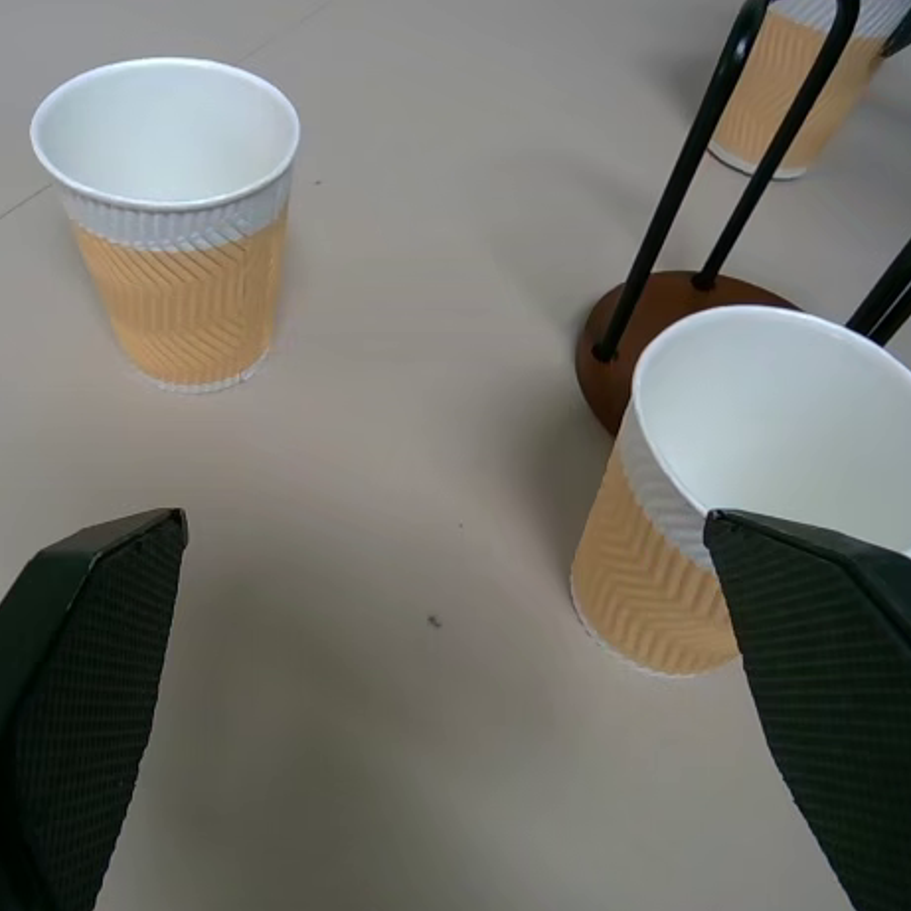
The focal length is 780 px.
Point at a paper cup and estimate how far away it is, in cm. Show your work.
Position in the image: (168, 151)
Edges: (134, 62), (264, 354)
Size in the image = √((264 - 134)² + (354 - 62)²) = 320 px
True size ≈ 10.0 cm
Distance from the camera = focal length · true size / size in the image = 780 · 10.0 / 320 = 24.4 cm
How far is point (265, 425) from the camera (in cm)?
27.1
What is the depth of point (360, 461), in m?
0.264
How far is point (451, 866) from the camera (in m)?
0.193
